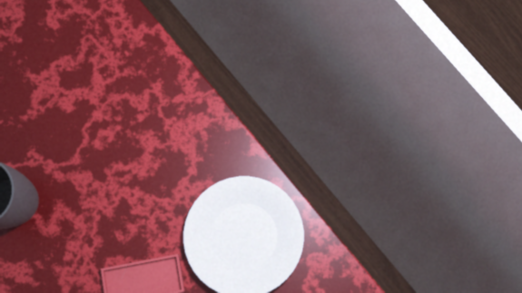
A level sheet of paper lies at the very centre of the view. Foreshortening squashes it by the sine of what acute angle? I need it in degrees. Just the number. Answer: 81
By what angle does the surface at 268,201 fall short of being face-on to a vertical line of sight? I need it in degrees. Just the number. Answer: 28
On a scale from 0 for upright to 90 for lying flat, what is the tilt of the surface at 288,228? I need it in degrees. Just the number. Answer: 62
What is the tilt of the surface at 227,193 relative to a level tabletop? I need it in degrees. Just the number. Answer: 28
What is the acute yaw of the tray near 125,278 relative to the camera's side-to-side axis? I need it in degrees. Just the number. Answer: 10
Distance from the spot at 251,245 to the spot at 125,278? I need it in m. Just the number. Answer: 0.17
